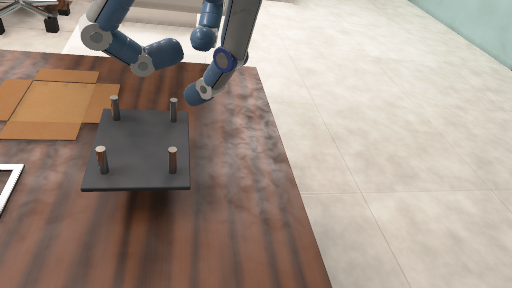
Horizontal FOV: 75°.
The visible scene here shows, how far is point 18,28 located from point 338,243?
2561mm

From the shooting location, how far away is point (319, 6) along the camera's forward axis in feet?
12.96

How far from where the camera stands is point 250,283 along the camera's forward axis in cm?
44.3

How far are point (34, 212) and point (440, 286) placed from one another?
1.44 metres

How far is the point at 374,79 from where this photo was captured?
8.823ft

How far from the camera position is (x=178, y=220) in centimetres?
50.0

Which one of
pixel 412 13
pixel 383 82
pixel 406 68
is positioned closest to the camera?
pixel 383 82

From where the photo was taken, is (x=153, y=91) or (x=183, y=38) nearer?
(x=153, y=91)

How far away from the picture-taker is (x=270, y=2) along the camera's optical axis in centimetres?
376.2

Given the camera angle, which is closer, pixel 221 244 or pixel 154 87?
pixel 221 244

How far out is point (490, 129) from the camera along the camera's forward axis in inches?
93.60

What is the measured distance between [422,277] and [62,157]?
54.27 inches

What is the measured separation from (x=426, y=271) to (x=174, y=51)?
4.925 ft

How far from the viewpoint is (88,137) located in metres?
0.60

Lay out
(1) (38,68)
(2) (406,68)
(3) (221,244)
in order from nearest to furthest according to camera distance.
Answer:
(3) (221,244)
(1) (38,68)
(2) (406,68)

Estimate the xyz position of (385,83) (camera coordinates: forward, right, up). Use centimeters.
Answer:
(266.6, 102.7, 48.0)

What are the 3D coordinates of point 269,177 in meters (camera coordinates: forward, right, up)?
(0.599, 0.024, -0.060)

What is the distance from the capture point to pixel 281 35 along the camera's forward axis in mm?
3075

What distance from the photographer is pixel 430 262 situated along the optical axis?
1.42 meters

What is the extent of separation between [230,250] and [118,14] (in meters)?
0.36

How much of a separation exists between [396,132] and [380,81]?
0.69 meters

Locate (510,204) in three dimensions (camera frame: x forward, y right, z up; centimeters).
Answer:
(179.3, 135.8, -32.3)

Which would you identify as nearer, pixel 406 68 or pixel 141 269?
pixel 141 269
